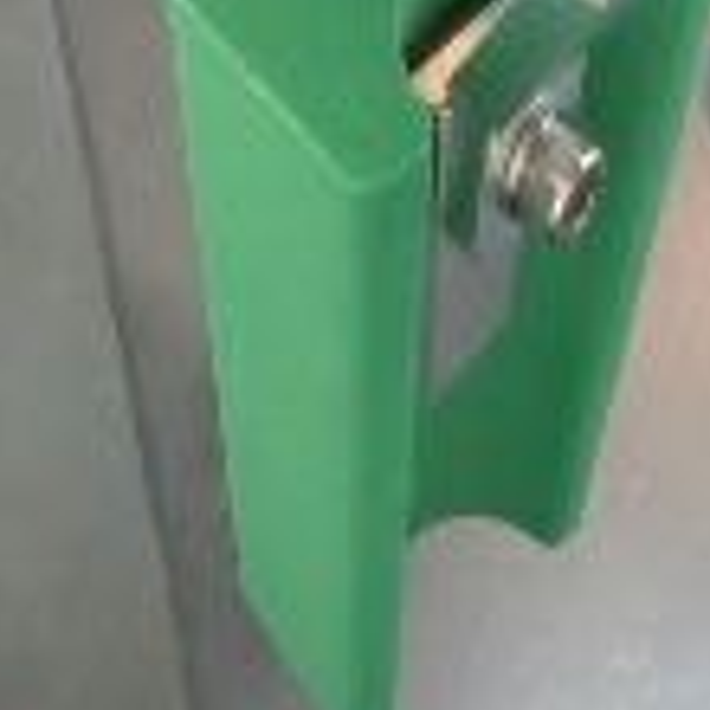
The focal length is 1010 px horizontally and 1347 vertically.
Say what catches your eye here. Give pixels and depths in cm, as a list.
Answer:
- arch block (384, 345): 11.2 cm

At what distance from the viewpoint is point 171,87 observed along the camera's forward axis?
1.567 ft

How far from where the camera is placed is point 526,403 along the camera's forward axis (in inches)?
6.72

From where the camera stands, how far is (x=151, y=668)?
32.9 cm

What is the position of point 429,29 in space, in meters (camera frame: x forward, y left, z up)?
(0.119, -0.009, 0.028)

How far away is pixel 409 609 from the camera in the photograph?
0.354 meters

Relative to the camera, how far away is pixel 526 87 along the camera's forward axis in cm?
11.1

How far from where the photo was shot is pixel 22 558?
0.316 m

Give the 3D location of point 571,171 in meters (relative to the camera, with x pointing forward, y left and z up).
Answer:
(0.111, -0.023, 0.015)

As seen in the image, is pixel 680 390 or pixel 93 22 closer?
pixel 680 390

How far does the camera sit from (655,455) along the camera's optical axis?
0.376 metres

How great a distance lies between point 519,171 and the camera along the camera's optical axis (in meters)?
0.113

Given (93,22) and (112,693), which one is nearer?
(112,693)

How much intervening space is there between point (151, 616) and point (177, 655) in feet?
0.044

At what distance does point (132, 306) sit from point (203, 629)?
0.117 metres

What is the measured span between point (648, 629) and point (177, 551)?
0.557ft

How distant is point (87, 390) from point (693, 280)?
24.1 cm

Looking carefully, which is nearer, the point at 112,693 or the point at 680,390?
the point at 112,693
